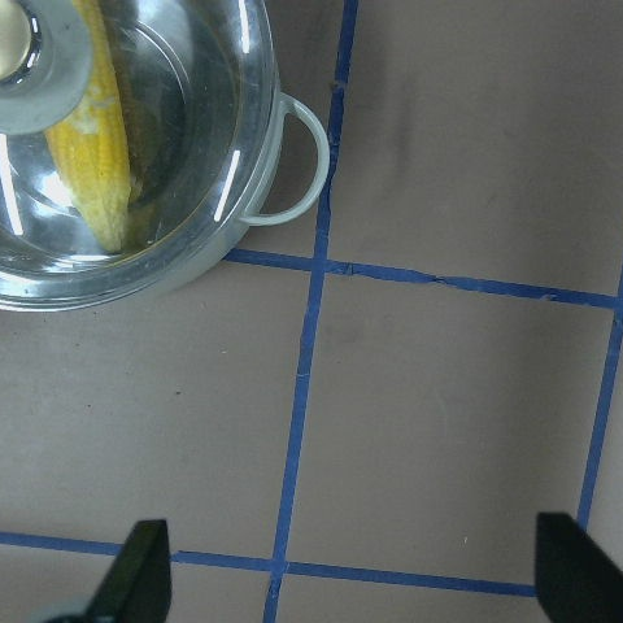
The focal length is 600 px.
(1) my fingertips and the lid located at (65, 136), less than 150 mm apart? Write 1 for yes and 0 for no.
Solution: 0
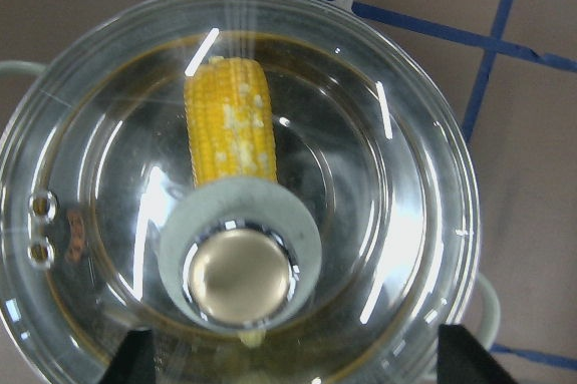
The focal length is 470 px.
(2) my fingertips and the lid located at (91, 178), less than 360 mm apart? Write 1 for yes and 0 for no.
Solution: 1
